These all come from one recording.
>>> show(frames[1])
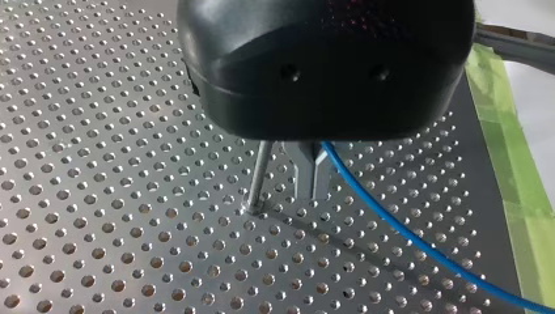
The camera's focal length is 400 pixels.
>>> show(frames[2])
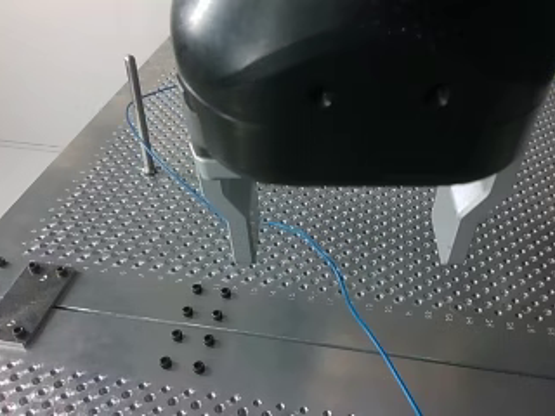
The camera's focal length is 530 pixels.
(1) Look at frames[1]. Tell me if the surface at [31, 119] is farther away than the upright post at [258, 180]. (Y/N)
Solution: Y
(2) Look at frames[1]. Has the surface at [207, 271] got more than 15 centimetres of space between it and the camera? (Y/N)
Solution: Y
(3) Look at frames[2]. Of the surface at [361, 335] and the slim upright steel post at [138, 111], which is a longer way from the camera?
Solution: the slim upright steel post at [138, 111]
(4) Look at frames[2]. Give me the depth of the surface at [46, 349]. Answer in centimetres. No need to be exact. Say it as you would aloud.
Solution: forty-nine centimetres
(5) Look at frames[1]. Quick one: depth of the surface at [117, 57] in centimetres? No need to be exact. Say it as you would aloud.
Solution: thirty-eight centimetres
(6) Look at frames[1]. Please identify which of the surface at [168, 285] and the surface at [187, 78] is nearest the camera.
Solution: the surface at [168, 285]
